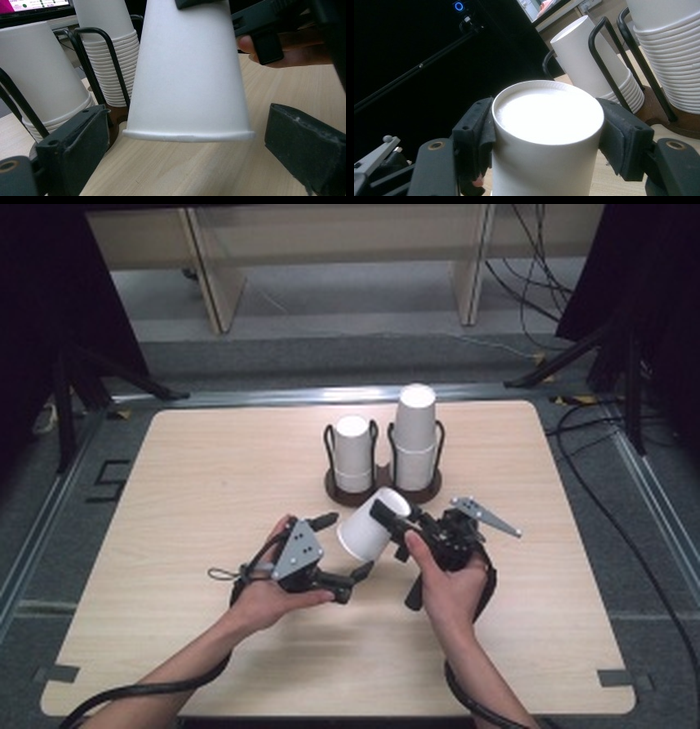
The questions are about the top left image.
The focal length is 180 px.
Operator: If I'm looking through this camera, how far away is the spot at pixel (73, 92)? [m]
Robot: 0.191 m.
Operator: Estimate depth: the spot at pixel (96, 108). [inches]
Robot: 3.8 in.
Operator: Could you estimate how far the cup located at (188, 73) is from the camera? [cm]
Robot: 7.4 cm.
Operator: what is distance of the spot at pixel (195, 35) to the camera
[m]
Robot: 0.076 m.
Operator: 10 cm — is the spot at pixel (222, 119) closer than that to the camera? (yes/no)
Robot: Yes.
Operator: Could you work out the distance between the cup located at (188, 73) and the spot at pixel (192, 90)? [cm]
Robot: 0.8 cm.
